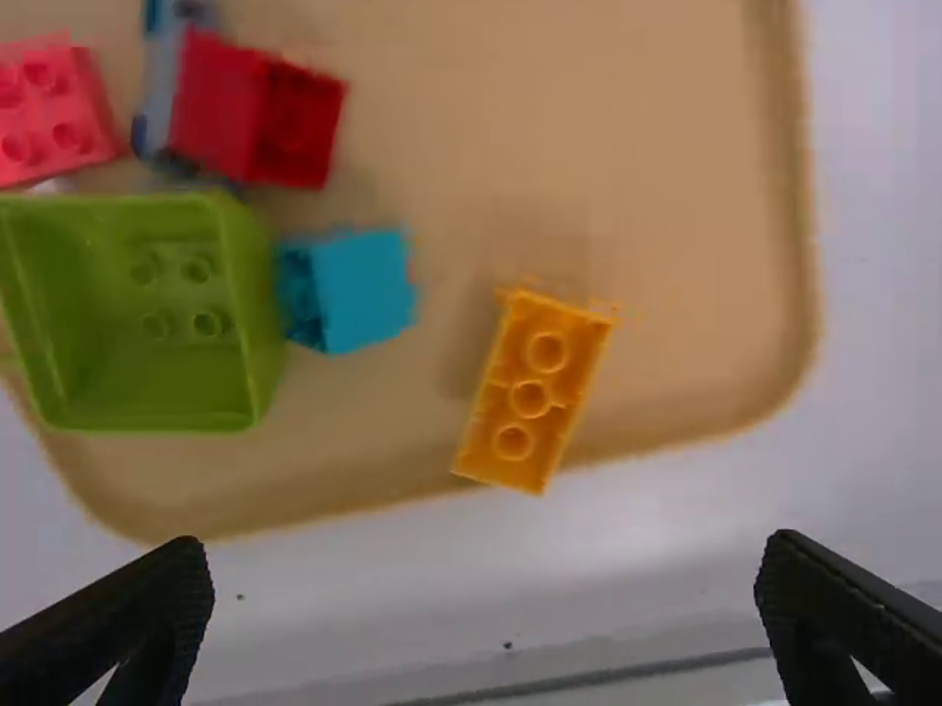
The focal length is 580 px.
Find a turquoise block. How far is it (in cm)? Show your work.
Pixel: (352, 290)
Edges: (278, 300), (413, 282)
Span in pixels = √((413 - 278)² + (300 - 282)²) = 136 px
Actual span ≈ 4.0 cm
Distance = focal length · actual span / span in pixels = 580 · 4.0 / 136 = 17.1 cm
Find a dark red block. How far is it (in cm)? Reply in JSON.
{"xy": [255, 115], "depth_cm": 14.6}
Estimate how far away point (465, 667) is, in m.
0.246
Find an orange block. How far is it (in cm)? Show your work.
Pixel: (535, 387)
Edges: (480, 378), (580, 409)
Span in pixels = √((580 - 480)² + (409 - 378)²) = 105 px
Actual span ≈ 3.2 cm
Distance = focal length · actual span / span in pixels = 580 · 3.2 / 105 = 17.7 cm
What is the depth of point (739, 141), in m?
0.169
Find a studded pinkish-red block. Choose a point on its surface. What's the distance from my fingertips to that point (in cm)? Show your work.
Where the fingertips would meet: pixel (486, 567), depth ≈ 9.5 cm
Studded pinkish-red block: pixel (53, 115), depth ≈ 16.3 cm
Ahead = object depth - fingertip depth = 16.3 - 9.5 = 6.8 cm
Right of the fingertips ≈ -12.4 cm
Down from the fingertips ≈ -10.4 cm
Total distance = √(ahead² + right² + down²) = √(6.8² + (-12.4)² + (-10.4)²) = 17.6 cm
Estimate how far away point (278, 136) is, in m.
0.152
